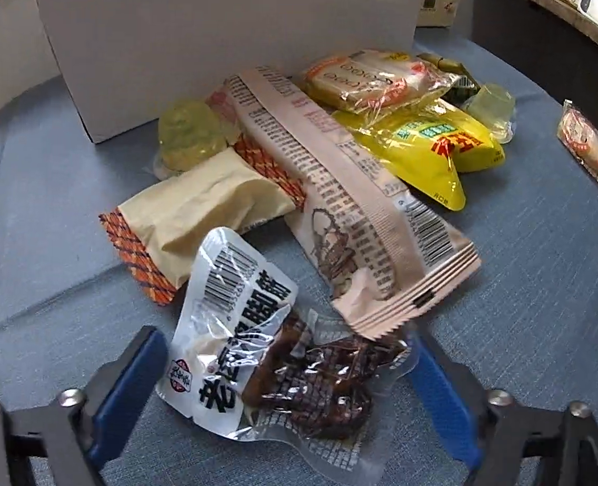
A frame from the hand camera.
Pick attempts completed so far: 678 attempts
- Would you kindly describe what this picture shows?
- Several wrapped snacks and small jelly-like cups lie on a blue cloth beside a large pale box, with two gripper fingers at the lower edges.
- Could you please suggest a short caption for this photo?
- A pile of assorted packaged snacks on a blue cloth in front of a gripper.
- Tell me the distance from the camera to the white box at 229,18. Answer in a sentence.
- It's 6.4 inches away.
- I'd like the distance from the camera to the spot at pixel 430,365. Tell me briefly.
- Somewhere near 3.5 inches.
- camera to the spot at pixel 357,397 distance pls
Tell me briefly.
- Looks like 3.9 inches.
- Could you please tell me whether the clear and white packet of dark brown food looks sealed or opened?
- It looks sealed, with the food still inside.
- In this image, which is closer: the vacuum-packed meat snack at 292,376 or the overlapping long pink packet at 344,202? Answer in a sentence.
- The nearer one is the vacuum-packed meat snack.
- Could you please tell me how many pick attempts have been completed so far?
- 678 attempts
